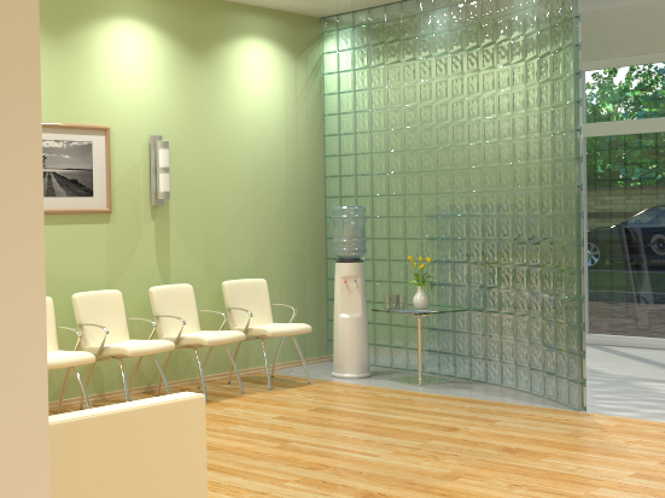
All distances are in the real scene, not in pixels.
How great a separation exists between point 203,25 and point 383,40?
1732 millimetres

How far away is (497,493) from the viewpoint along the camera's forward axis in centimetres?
557

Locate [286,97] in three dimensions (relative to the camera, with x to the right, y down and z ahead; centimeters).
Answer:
(-43, -143, 1005)

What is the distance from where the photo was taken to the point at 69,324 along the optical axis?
8144 mm

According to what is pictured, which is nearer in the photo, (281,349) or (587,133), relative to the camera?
(281,349)

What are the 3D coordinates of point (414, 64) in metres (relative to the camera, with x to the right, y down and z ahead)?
(0.73, -1.65, 9.65)

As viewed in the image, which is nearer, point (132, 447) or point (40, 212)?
point (40, 212)

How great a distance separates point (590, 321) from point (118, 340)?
5593 mm

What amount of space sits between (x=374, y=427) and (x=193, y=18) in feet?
13.0

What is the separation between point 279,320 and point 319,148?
1730mm

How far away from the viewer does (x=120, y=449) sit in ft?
12.8

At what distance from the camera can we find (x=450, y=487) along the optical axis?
5.68m

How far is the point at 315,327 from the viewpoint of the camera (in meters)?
10.4

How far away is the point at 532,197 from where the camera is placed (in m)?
8.43

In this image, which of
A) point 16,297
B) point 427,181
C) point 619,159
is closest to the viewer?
point 16,297

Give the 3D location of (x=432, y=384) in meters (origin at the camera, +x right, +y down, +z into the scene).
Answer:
(0.83, 1.13, 9.07)

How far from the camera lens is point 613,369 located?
32.2 feet

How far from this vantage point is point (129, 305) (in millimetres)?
8604

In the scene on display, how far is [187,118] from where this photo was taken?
908 centimetres

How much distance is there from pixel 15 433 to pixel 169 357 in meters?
5.43

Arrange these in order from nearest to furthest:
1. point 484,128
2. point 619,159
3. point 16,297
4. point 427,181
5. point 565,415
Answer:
point 16,297 < point 565,415 < point 484,128 < point 427,181 < point 619,159

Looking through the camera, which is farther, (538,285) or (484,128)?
(484,128)

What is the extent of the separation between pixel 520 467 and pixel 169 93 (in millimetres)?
4476
